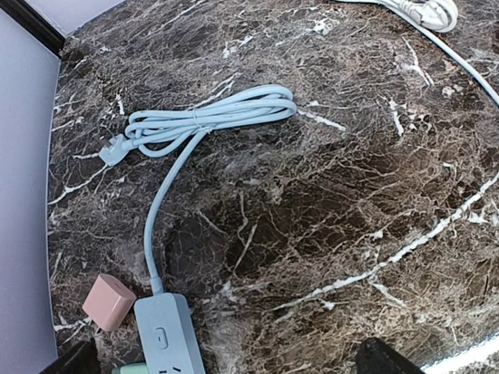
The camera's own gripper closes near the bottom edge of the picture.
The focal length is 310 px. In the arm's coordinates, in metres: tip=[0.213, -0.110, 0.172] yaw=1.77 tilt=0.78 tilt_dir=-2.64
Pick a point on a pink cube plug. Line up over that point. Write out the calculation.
Pink cube plug: at (110, 300)
Going straight down, the gripper lands at: (287, 320)
Offset right in the picture ≈ -0.159 m
Offset up in the picture ≈ 0.015 m
Picture right, in the arm's axes = (cos(yaw), sin(yaw)) = (cos(1.77), sin(1.77)) = (-0.198, 0.980)
Picture up, in the arm's axes = (-sin(yaw), cos(yaw)) = (-0.980, -0.198)
Move = offset right × picture right + offset up × picture up = -0.159 × (-0.198, 0.980) + 0.015 × (-0.980, -0.198) = (0.017, -0.159) m
Goal = tip + move = (0.213, -0.110) + (0.017, -0.159) = (0.230, -0.269) m
Distance to move = √(0.017² + (-0.159)²) = 0.160 m
Lined up before the move (within 0.02 m)? 0.160 ≥ 0.02, so no
